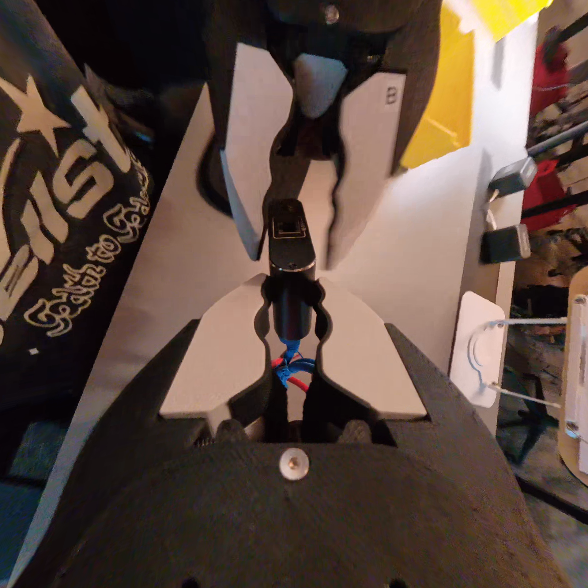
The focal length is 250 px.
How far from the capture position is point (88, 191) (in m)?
0.243

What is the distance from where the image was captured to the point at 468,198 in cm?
54.7

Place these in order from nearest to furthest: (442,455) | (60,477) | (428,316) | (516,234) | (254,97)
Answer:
1. (442,455)
2. (254,97)
3. (60,477)
4. (428,316)
5. (516,234)

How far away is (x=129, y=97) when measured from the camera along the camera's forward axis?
308mm

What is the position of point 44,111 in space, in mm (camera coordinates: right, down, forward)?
(-194, -142, 192)

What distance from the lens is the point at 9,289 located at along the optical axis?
0.691 feet

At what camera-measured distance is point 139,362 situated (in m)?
0.273

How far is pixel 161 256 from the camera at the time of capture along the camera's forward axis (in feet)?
0.943

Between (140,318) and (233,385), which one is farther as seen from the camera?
(140,318)

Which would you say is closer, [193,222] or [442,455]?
[442,455]

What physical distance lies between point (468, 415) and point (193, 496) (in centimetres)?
6.6

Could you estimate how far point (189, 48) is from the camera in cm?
24.1

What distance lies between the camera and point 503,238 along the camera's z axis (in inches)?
21.04

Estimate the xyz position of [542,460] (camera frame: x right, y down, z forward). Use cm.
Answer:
(202.2, 135.3, 200.9)

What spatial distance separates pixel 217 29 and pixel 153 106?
303 mm

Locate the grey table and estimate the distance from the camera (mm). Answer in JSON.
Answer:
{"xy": [397, 222], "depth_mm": 452}

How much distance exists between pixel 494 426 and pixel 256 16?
0.766 m

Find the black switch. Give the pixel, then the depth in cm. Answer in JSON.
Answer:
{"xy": [291, 280], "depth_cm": 11.0}

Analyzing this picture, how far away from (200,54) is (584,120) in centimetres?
275.6
